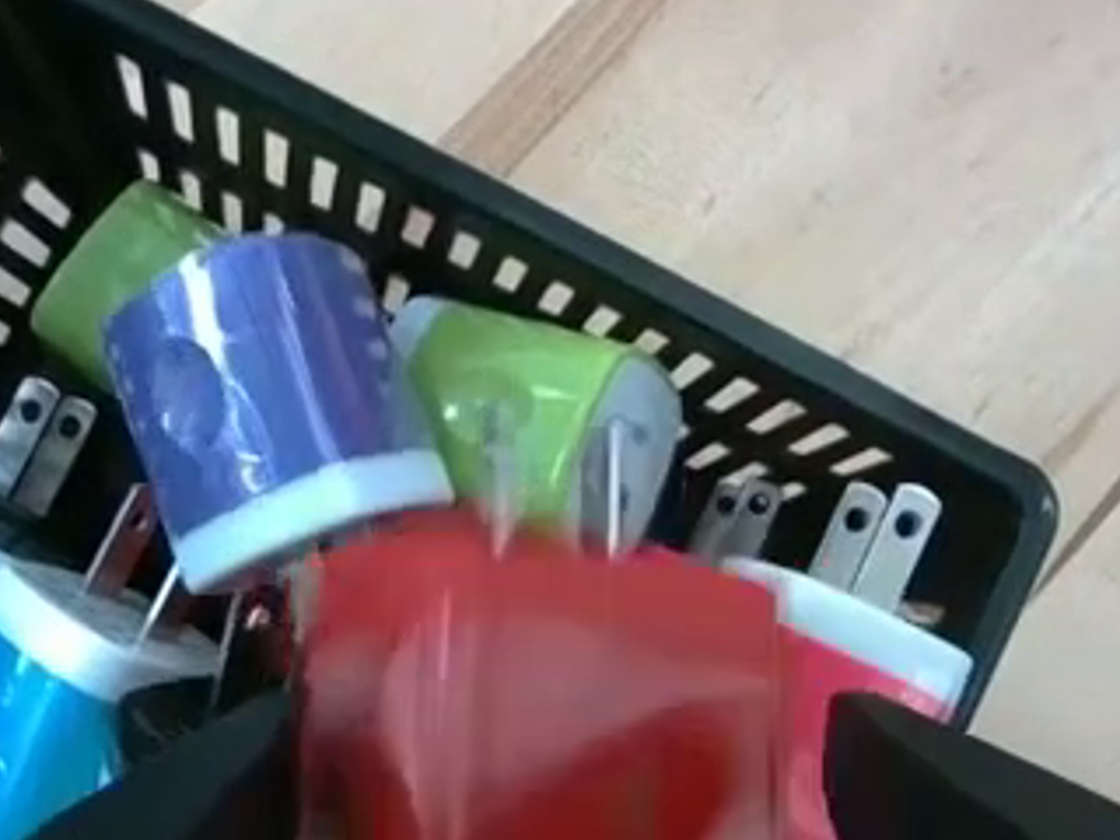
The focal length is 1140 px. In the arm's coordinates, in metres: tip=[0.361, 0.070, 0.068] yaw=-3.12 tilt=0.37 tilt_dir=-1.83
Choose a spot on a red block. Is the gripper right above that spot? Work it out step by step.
Red block: pixel (547, 789)
Where the gripper would land: (573, 734)
Gap right in the picture ≈ -0.005 m
Gap up in the picture ≈ -0.002 m
Picture right, in the arm's axes = (cos(yaw), sin(yaw)) = (cos(-3.12), sin(-3.12)) = (-1.000, -0.022)
Picture up, in the arm's axes = (-sin(yaw), cos(yaw)) = (0.022, -1.000)
Move = gap right × picture right + gap up × picture up = -0.005 × (-1.000, -0.022) + (-0.002) × (0.022, -1.000) = (0.005, 0.002) m
Goal = tip + move = (0.361, 0.070) + (0.005, 0.002) = (0.366, 0.072) m
Distance to move = √(0.005² + 0.002²) = 0.005 m
Lined up (within 0.02 m)? 0.005 < 0.02, so yes
